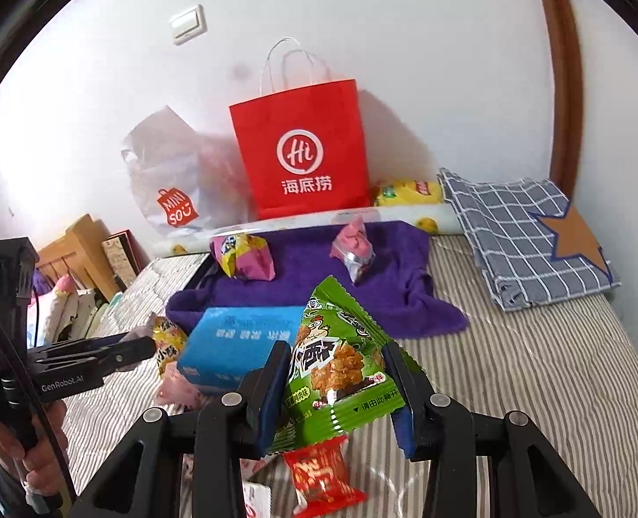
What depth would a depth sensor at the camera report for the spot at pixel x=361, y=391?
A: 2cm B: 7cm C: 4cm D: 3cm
B
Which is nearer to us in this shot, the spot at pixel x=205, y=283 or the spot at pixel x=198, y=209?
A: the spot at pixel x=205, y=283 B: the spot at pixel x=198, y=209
A
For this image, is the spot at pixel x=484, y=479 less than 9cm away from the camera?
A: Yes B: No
B
